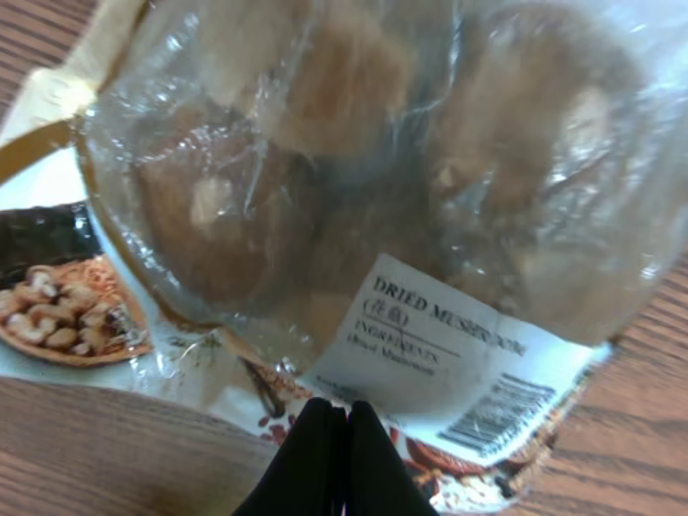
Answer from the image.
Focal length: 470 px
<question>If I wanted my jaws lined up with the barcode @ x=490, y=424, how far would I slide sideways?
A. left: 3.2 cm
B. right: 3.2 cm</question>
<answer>B</answer>
